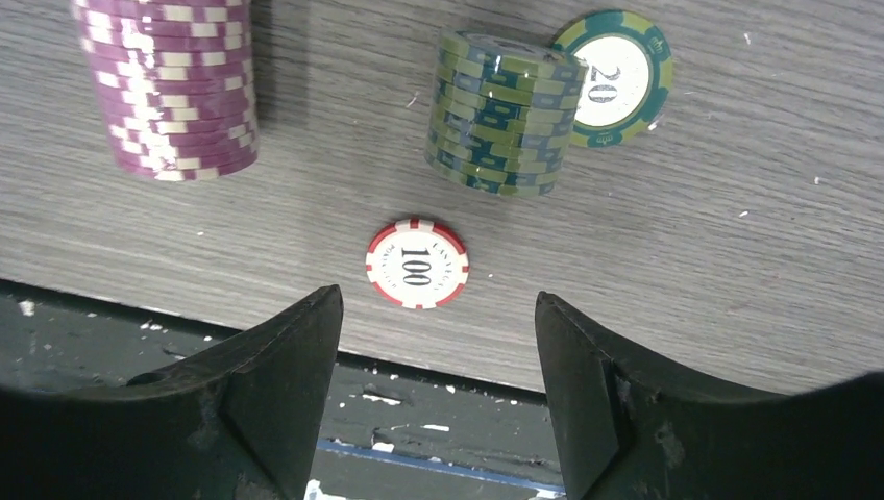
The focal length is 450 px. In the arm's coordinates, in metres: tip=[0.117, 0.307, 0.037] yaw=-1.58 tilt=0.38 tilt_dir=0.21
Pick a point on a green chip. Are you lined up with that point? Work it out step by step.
Green chip: at (520, 57)
Spot straight below the gripper: (442, 260)
Gap right in the image ≈ 0.020 m
Gap up in the image ≈ 0.077 m
Image right, in the arm's axes = (cos(yaw), sin(yaw)) = (cos(-1.58), sin(-1.58)) = (-0.009, -1.000)
Image up, in the arm's axes = (-sin(yaw), cos(yaw)) = (1.000, -0.009)
Move = gap right × image right + gap up × image up = 0.020 × (-0.009, -1.000) + 0.077 × (1.000, -0.009) = (0.077, -0.021) m
New position = tip + move = (0.117, 0.307) + (0.077, -0.021) = (0.194, 0.286) m
Distance to move = √(0.077² + (-0.021)²) = 0.080 m
Lined up (within 0.02 m)? 0.080 ≥ 0.02, so no
